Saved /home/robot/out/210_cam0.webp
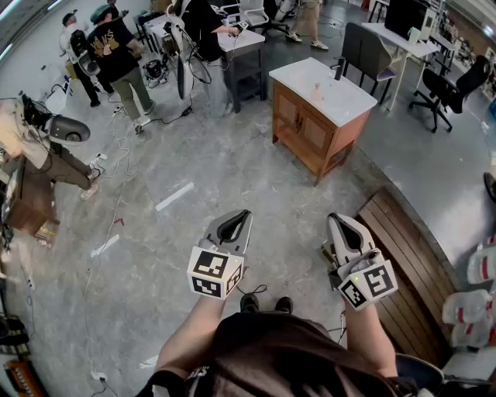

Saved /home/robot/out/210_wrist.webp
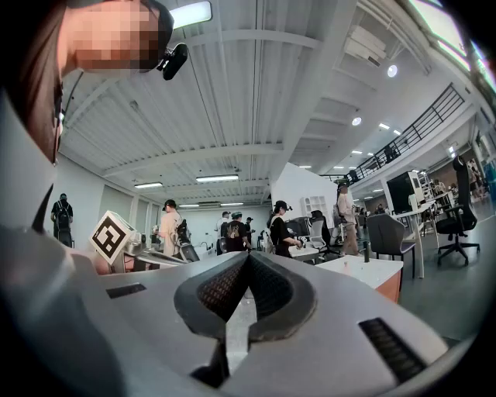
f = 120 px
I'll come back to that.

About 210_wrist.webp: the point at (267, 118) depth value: 1.83 metres.
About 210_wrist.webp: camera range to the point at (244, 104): 1.54 metres.
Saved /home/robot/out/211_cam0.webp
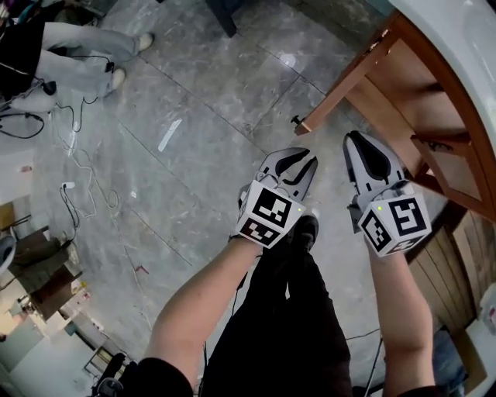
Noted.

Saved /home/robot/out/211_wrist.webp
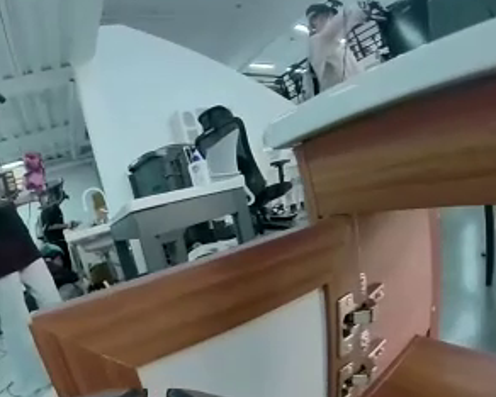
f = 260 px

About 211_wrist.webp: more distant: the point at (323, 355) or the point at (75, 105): The point at (75, 105).
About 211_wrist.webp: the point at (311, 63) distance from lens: 1.79 metres.
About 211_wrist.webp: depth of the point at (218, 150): 2.07 metres.
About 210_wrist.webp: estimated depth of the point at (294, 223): 3.00 metres.
